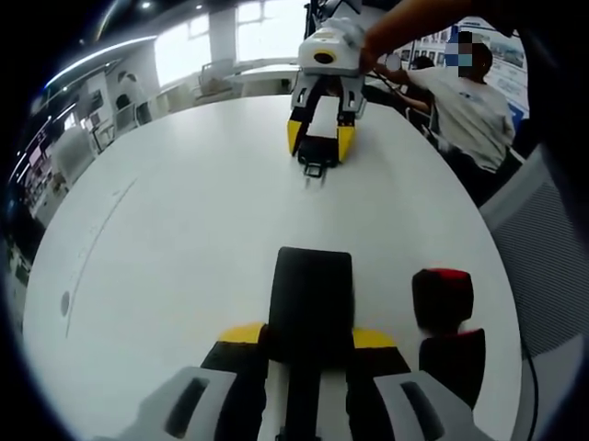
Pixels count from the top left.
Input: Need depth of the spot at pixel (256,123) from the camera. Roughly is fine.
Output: Around 0.34 m.
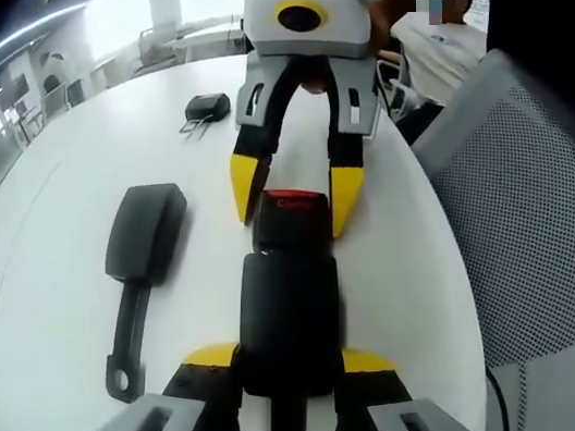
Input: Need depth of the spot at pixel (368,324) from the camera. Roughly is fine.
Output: Around 0.13 m.
